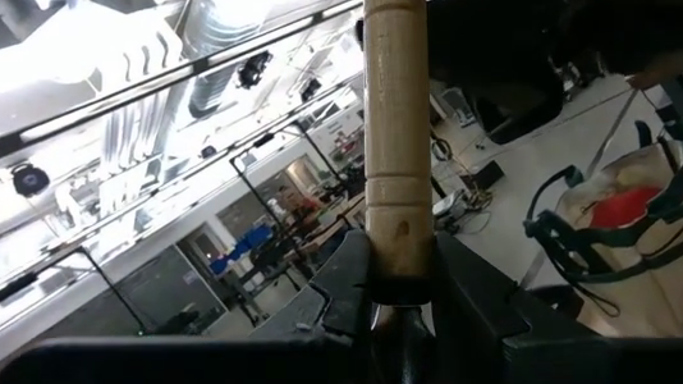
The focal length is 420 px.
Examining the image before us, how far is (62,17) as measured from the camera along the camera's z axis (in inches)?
88.62

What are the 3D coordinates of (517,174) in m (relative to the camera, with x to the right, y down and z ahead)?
(1.904, -0.186, 4.343)

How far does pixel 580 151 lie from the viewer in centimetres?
367.0

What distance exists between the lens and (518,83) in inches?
5.77

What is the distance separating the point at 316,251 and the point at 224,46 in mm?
1885

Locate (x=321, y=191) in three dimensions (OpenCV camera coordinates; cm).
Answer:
(-20.9, -0.9, 460.2)

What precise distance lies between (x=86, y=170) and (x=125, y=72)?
1626 millimetres

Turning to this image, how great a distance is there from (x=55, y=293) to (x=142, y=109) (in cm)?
209.1

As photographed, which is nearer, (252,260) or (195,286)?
(252,260)

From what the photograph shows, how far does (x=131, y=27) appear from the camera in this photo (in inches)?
104.24

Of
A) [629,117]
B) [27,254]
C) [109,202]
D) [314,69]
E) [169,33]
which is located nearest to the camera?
[169,33]

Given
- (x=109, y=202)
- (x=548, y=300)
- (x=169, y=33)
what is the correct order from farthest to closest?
(x=109, y=202), (x=169, y=33), (x=548, y=300)

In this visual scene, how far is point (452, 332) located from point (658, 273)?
39.3 cm

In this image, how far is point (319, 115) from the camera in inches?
198.37

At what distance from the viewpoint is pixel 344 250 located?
8.9 centimetres

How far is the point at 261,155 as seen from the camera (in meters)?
4.800

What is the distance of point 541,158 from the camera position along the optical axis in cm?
425.1

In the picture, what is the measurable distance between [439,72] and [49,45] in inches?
113.73

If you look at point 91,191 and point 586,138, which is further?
point 91,191

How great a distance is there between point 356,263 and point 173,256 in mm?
5078

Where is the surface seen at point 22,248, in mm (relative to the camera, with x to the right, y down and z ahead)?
(-3083, 550, 4215)

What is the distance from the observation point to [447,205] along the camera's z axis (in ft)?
14.874

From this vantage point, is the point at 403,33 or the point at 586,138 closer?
the point at 403,33
